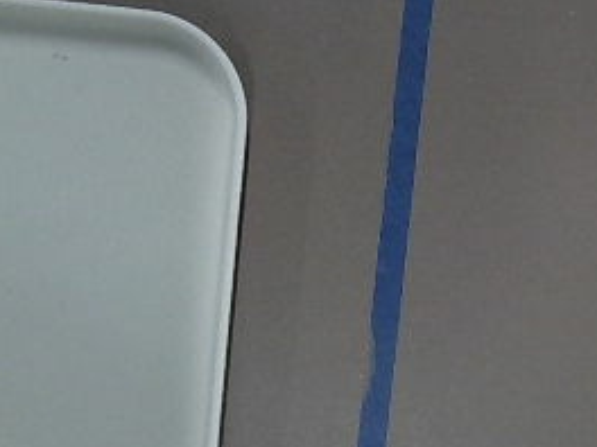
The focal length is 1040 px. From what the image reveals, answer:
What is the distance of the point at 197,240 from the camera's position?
1.223 feet

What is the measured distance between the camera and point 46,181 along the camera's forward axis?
0.38 m

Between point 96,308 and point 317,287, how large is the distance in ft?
0.25

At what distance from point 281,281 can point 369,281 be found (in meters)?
0.03

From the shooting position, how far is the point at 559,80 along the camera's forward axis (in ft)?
1.18

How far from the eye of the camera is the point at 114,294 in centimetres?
37.6

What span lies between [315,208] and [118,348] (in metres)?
0.08

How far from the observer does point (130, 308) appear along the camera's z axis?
1.234 ft

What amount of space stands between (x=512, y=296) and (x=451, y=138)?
61 millimetres

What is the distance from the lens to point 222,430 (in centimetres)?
37.8

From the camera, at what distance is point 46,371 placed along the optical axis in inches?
14.97

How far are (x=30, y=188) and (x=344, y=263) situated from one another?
4.36 inches

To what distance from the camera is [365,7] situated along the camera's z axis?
1.196 feet

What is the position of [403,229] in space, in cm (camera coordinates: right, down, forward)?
(3.7, 0.2, 36.9)

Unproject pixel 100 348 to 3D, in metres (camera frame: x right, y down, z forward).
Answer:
(-0.068, 0.044, 0.378)

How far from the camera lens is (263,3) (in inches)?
14.47

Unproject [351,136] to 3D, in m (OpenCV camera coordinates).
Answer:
(0.019, -0.031, 0.368)

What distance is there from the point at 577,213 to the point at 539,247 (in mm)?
18
